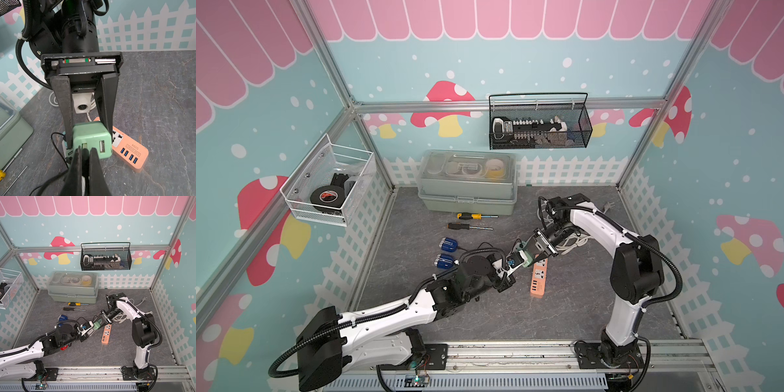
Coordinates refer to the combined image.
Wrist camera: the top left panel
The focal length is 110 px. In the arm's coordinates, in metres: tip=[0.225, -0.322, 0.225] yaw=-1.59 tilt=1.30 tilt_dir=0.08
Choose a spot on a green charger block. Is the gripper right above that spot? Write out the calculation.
Green charger block: at (94, 144)
Spot straight below the gripper: (121, 193)
Offset right in the image ≈ 0.005 m (measured in the arm's xy plane; from this camera angle, the point appears left of the landing spot)
Offset up in the image ≈ 0.015 m
Image right, in the arm's axes = (cos(yaw), sin(yaw)) = (cos(-1.59), sin(-1.59)) = (-0.019, -1.000)
Image up, in the arm's axes = (-sin(yaw), cos(yaw)) = (1.000, -0.019)
Move = offset right × image right + offset up × image up = 0.005 × (-0.019, -1.000) + 0.015 × (1.000, -0.019) = (0.015, -0.005) m
New position = tip + move = (0.225, -0.322) + (0.015, -0.005) = (0.240, -0.327) m
Distance to move = √(0.015² + (-0.005)²) = 0.016 m
Lined up (within 0.02 m)? 0.016 < 0.02, so yes
